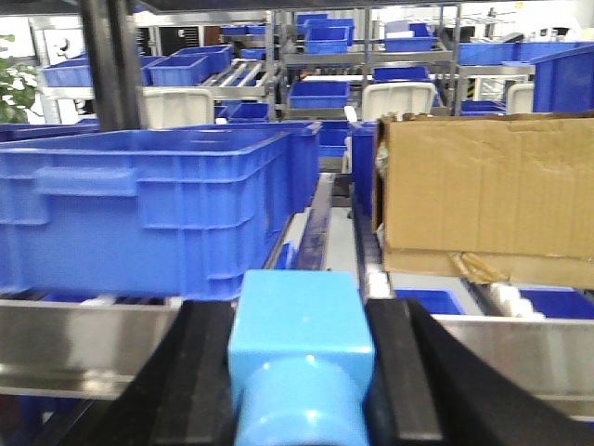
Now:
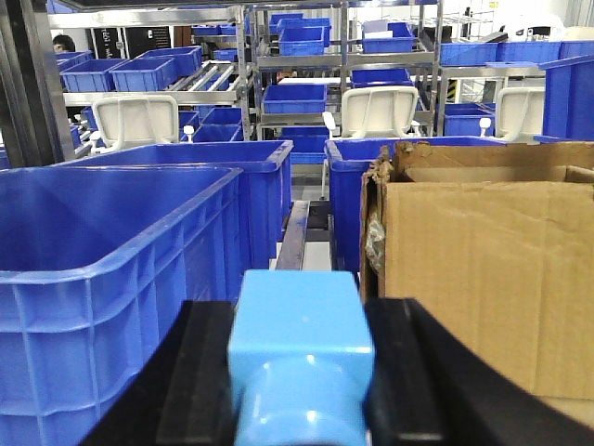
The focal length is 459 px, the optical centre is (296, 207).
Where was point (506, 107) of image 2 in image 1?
[516, 103]
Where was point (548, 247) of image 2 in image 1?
[488, 162]
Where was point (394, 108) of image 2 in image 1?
[412, 102]
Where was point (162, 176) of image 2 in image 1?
[229, 138]
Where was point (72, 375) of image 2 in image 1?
[218, 213]
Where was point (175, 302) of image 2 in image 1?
[257, 201]
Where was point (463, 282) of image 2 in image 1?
[437, 185]
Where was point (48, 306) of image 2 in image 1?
[211, 172]
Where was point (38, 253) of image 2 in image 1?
hidden
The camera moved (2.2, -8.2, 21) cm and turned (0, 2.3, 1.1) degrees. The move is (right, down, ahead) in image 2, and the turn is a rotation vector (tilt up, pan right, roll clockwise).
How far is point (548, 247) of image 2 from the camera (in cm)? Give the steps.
In image 1: (488, 162)
Lens distortion: small
Corrected for the turn = (488, 162) rotated by (0, -2.3, -1.1) degrees = (466, 159)
Shift in y = 159 - 247 = -88 px
Pixels from centre = 159 - 207 = -48 px
Depth = (focal length * move down - pixels from centre * move ahead) / shift = (459 * (-8.2) - (-48) * 21) / (-88) = (-3763.8 - (-1008)) / (-88) = -2755.8 / (-88) = 31.3 cm
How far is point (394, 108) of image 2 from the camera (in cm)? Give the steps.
In image 1: (412, 102)
Lens distortion: small
Corrected for the turn = (412, 102) rotated by (0, -2.3, -1.1) degrees = (391, 101)
Shift in y = 101 - 108 = -7 px, too small to triangulate
Depth by eye: about 220.1 cm
